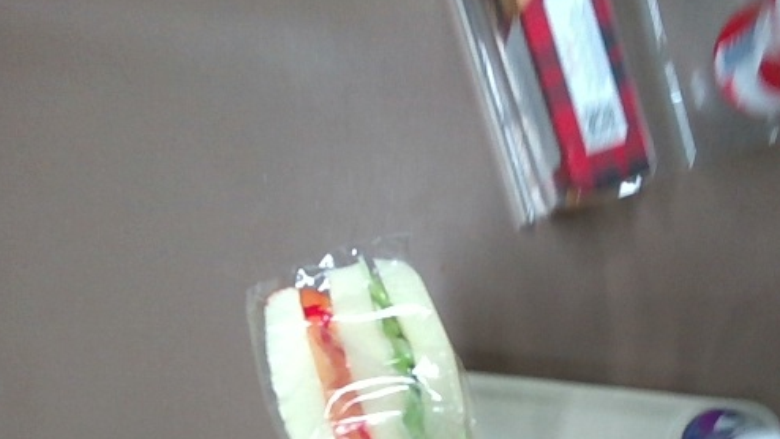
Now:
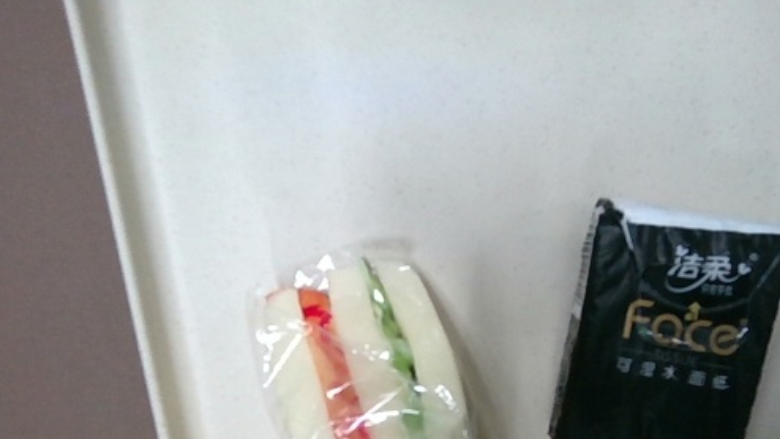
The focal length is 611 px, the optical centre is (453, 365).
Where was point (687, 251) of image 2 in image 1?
out of view
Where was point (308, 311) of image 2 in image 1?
moved
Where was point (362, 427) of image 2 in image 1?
moved
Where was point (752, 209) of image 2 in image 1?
out of view
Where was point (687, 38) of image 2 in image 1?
out of view
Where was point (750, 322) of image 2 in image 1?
out of view
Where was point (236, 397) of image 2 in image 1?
out of view
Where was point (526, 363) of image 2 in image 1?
out of view
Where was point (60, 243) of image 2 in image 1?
out of view
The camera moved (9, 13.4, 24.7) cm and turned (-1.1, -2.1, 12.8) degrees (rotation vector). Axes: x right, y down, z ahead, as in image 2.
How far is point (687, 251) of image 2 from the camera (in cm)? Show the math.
Match in image 1: out of view, so can't triangulate
Depth ≈ 15.6 cm
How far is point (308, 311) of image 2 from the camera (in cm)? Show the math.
Match in image 1: it moved, so can't triangulate
Depth ≈ 17.3 cm
